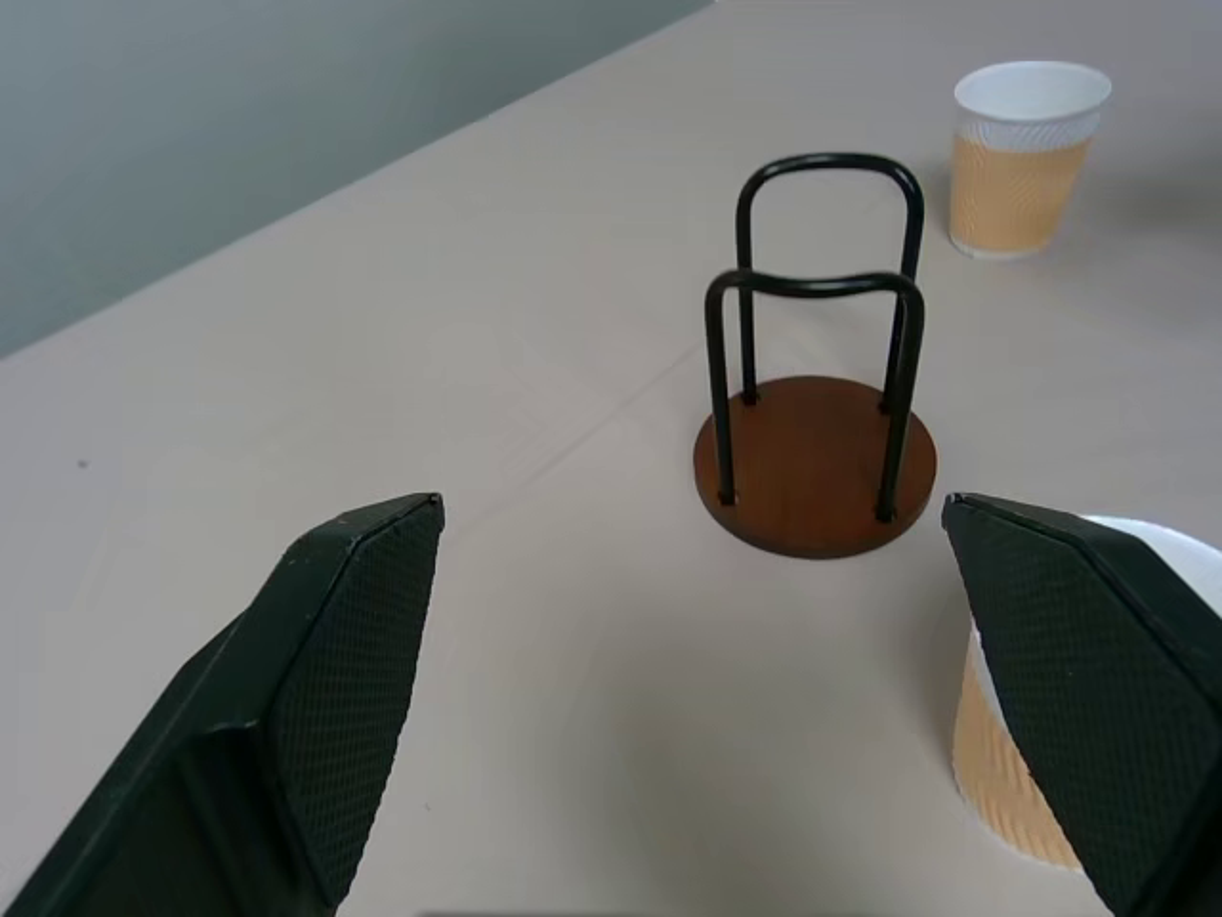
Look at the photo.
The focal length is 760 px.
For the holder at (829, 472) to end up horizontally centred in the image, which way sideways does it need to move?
left
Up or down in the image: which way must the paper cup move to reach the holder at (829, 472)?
down
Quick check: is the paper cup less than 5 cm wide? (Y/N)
N
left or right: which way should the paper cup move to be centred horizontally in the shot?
left
